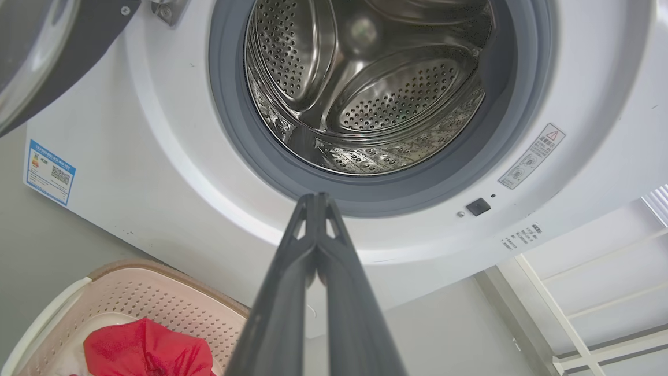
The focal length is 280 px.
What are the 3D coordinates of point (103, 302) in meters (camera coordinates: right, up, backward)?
(-0.336, -0.168, -0.389)

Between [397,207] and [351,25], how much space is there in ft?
1.428

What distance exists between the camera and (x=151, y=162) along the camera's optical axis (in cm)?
35.7

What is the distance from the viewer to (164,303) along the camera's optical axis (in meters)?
0.417

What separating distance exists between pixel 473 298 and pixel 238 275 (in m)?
1.285

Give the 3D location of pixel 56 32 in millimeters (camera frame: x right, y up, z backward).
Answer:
(-202, 114, -186)

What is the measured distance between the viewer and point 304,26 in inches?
24.29

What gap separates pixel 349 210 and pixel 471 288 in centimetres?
130.9

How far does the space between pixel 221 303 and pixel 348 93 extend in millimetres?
534

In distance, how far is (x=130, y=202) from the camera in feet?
1.349

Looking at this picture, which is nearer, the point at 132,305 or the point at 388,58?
the point at 132,305

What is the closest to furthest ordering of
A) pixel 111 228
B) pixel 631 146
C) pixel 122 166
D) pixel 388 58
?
1. pixel 631 146
2. pixel 122 166
3. pixel 111 228
4. pixel 388 58

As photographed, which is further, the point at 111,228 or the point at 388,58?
the point at 388,58

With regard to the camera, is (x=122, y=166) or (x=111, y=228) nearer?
(x=122, y=166)

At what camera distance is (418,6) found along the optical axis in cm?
56.3

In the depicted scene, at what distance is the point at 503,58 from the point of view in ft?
0.963

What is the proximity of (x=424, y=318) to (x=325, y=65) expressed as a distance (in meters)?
0.914

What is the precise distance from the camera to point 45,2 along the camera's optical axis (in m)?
0.165

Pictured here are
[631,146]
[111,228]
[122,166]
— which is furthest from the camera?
[111,228]

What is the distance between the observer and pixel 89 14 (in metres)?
0.197

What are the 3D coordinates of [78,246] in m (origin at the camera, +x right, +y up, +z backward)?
(-0.431, -0.099, -0.448)

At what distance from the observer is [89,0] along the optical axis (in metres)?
0.189

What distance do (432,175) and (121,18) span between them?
1.201 ft
